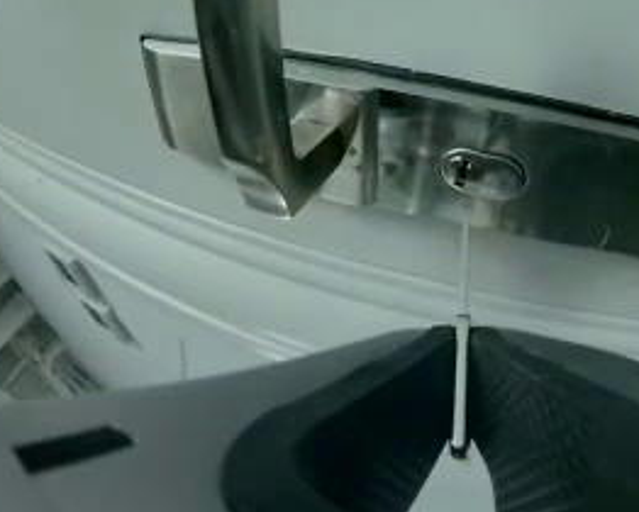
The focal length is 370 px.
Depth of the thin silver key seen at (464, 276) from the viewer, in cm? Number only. 21.1
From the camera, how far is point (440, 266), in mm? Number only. 219
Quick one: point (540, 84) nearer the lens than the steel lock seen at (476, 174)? Yes
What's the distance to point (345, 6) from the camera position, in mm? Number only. 134
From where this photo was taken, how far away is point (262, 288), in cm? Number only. 30.4
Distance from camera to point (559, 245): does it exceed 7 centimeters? Yes
